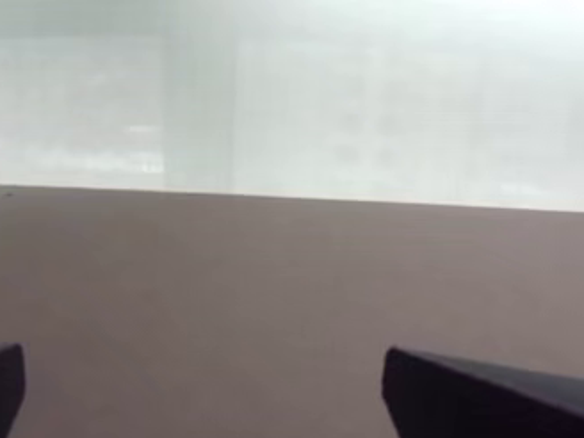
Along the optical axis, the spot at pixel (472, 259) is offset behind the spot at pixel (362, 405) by 15.0 cm.
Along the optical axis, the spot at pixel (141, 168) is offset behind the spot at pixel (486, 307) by 31.3 cm.
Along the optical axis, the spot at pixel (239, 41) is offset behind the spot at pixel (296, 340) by 31.3 cm.
